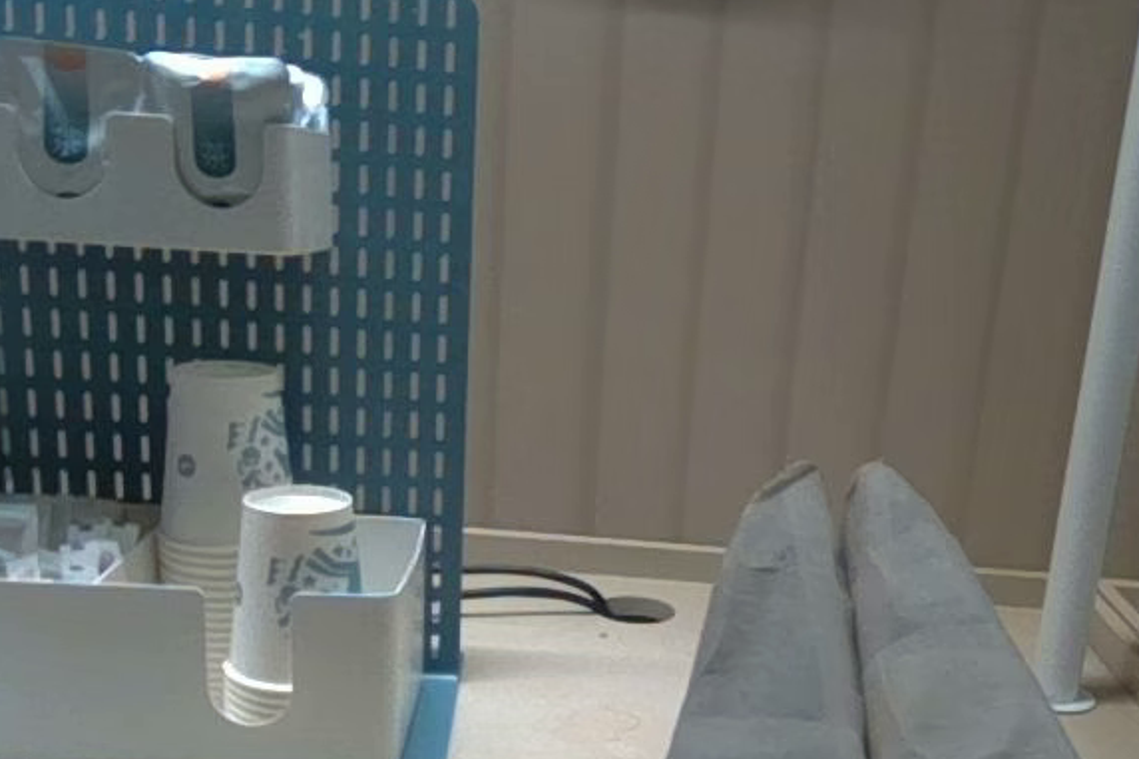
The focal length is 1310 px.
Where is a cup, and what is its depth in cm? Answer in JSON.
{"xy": [301, 532], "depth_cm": 61.9}
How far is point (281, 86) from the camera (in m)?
0.59
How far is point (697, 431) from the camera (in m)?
1.01
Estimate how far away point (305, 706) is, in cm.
63.3
